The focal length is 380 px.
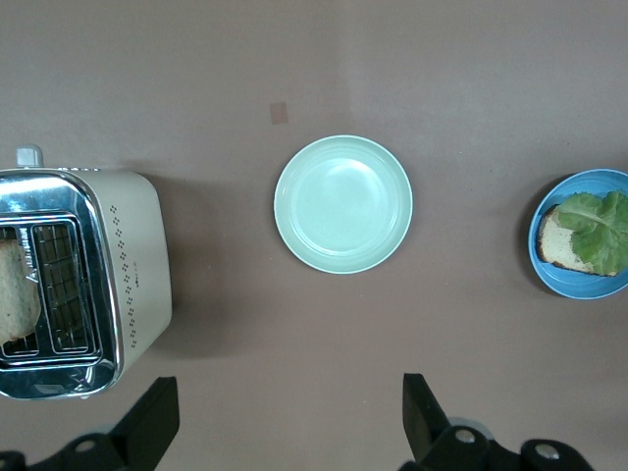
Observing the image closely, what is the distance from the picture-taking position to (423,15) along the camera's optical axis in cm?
52.6

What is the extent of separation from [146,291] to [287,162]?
26.0 centimetres

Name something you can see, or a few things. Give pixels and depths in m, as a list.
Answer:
- toaster (138, 266): 0.456 m

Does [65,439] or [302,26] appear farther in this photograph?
[65,439]

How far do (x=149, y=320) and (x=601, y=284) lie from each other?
0.67m

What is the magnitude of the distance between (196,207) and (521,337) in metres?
0.55

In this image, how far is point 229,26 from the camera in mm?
521

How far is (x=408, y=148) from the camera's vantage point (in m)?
0.56

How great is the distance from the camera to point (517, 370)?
0.62m

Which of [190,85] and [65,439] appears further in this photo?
[65,439]

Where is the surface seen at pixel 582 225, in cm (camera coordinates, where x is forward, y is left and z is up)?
(55.6, -39.2, 2.1)

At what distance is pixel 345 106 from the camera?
21.42 inches

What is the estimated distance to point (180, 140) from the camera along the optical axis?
54.5cm

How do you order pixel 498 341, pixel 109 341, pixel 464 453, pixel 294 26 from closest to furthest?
pixel 464 453
pixel 109 341
pixel 294 26
pixel 498 341

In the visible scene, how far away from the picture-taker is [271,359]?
0.61m

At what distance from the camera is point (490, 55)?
1.765 ft

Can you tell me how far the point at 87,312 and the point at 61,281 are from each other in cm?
4.4

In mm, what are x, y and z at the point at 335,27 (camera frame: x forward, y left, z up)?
(526, -25, 295)
